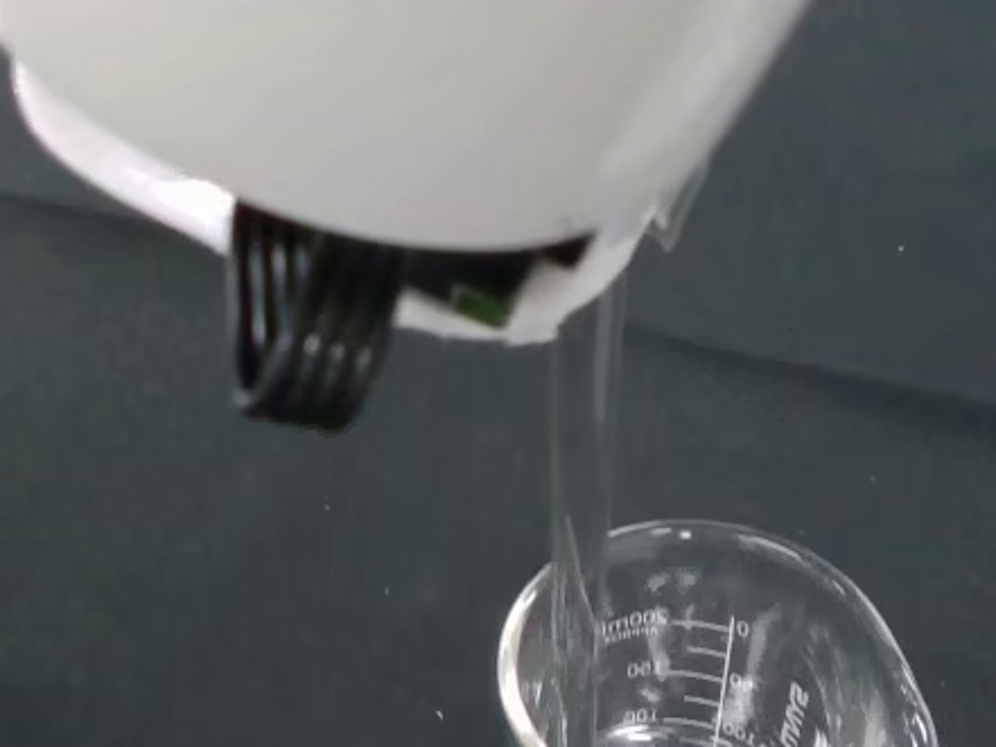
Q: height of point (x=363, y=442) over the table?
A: 0 mm
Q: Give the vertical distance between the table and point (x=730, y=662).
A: 61 mm
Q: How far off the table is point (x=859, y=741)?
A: 76 mm
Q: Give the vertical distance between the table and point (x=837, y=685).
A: 77 mm
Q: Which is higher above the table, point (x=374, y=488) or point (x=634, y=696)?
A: point (x=634, y=696)
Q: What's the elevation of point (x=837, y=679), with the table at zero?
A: 78 mm
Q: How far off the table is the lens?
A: 288 mm
